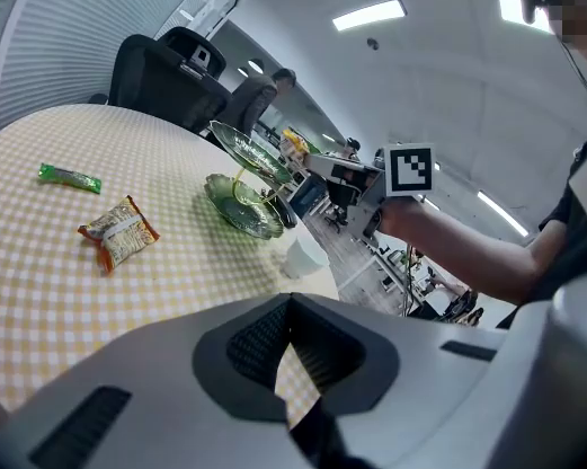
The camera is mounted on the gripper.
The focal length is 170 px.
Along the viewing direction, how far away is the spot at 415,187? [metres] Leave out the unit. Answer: 0.18
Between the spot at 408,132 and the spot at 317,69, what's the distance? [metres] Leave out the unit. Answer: 2.71
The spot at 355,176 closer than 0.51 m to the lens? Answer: yes
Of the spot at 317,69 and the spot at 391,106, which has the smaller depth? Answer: spot at 317,69
